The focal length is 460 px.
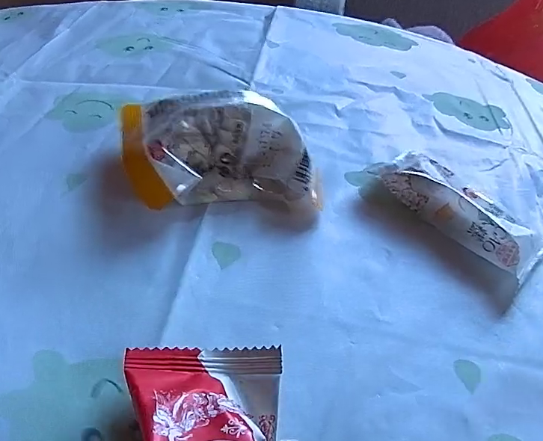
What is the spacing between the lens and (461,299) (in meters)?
0.170

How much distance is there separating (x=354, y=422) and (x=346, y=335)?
0.032 m

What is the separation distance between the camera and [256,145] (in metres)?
0.188

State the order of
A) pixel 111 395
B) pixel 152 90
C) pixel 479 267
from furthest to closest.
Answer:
pixel 152 90, pixel 479 267, pixel 111 395

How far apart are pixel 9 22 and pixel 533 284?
0.460 m

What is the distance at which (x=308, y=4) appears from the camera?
53.9cm

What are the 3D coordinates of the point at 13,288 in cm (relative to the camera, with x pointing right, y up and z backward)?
(-9.4, -2.2, -14.9)

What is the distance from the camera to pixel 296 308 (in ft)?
0.514

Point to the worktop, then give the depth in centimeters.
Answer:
[1, 273], 15.4 centimeters

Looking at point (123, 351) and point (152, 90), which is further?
point (152, 90)

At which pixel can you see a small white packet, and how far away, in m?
[449, 213], 0.192 m

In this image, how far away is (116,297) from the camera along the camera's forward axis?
151 mm

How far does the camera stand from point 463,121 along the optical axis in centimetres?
27.9

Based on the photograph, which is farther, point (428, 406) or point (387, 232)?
point (387, 232)

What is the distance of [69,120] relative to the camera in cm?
23.6

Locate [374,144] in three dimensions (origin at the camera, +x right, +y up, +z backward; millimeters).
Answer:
(55, 42, -241)

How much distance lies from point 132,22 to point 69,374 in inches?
12.41

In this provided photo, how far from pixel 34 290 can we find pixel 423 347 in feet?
0.463

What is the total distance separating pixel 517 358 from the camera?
0.499 feet
